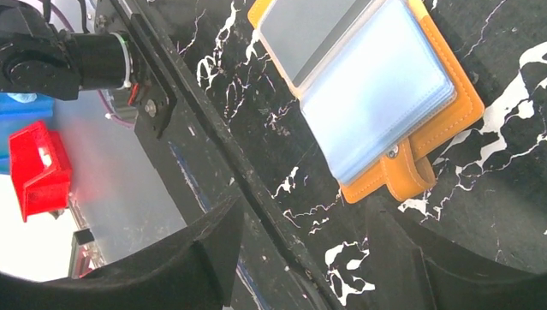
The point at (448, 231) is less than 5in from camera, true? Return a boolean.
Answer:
False
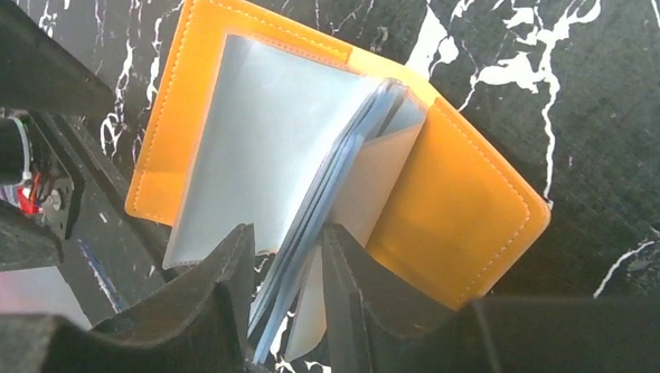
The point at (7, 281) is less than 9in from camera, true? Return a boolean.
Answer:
False
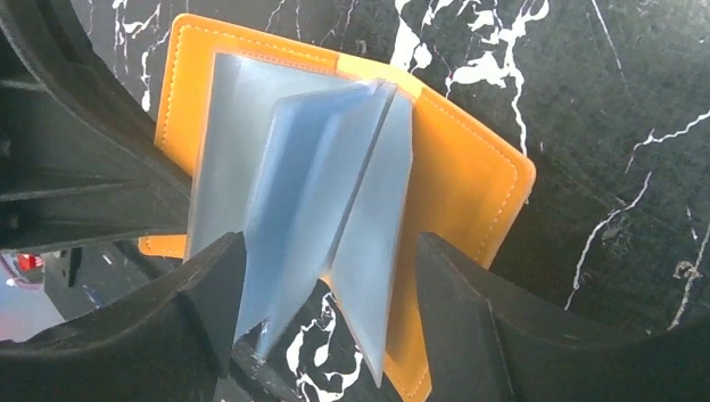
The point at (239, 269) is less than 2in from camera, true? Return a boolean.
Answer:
False
